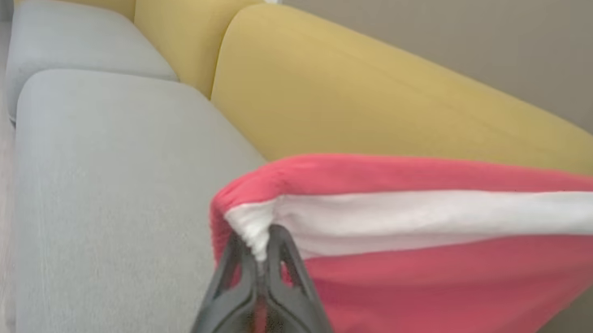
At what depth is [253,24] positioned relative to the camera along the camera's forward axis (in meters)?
1.241

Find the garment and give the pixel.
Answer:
[429, 282]

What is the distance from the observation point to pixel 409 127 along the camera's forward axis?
75.2cm

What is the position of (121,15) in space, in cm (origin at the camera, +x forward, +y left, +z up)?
(214.7, 95.2, 82.2)

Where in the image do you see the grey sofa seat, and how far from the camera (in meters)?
(104, 218), 0.604 meters

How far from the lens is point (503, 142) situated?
2.095 feet

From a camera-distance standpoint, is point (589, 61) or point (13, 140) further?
point (13, 140)

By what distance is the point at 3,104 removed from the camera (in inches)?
62.94

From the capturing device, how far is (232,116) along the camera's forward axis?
51.25 inches

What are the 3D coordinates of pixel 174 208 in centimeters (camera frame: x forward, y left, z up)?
(67.5, 21.3, -7.3)

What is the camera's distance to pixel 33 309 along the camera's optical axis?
18.44 inches

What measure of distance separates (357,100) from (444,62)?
0.344 meters

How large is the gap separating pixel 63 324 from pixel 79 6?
205.5 cm

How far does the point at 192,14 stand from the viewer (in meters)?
1.538

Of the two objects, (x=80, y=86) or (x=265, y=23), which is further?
(x=265, y=23)

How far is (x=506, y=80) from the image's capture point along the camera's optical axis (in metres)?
0.937

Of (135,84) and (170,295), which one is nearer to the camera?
(170,295)

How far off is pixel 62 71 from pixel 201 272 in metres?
0.905

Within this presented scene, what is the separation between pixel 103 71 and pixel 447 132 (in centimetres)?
102.5
